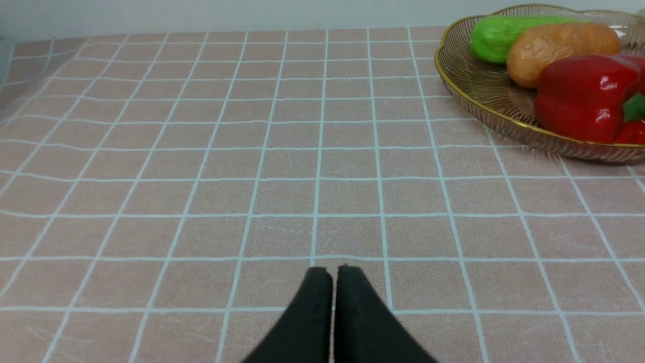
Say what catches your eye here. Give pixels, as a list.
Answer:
- plate [484,96]

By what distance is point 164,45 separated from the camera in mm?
519

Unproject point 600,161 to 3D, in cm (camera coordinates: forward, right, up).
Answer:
(33.5, 20.2, 1.9)

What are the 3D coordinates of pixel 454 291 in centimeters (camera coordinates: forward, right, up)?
(26.9, 7.7, -6.2)

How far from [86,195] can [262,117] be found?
0.510 ft

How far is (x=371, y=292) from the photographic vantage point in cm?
9.8

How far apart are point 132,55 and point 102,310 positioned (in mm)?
332

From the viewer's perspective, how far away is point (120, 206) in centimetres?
32.7

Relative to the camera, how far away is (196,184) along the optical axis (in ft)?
1.125

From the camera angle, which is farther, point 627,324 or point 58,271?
point 58,271

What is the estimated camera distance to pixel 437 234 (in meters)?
0.303

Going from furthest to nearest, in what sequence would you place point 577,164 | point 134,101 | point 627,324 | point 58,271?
point 134,101 → point 577,164 → point 58,271 → point 627,324

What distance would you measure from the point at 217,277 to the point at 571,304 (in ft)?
0.683

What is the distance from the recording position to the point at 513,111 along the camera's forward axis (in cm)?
40.6

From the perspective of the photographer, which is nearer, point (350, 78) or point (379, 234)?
point (379, 234)

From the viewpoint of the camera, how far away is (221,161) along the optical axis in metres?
0.363

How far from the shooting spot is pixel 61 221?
31.6 cm

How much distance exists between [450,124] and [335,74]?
0.134 m
